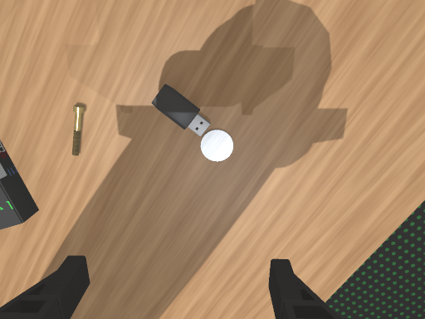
Q1. Please tell me the depth of the coin seen at (x=216, y=145) as seen from the camera. Give it in cm. Round it. Digits only.
A1. 22

Q2. I'd like the distance from the camera to the spot at pixel (x=261, y=115). Give it in cm. Round it. Digits only.
A2. 21

Q3. Are the camera and the plug seen at (x=180, y=109) separated by more than 34 cm? (yes/no)
A3. no

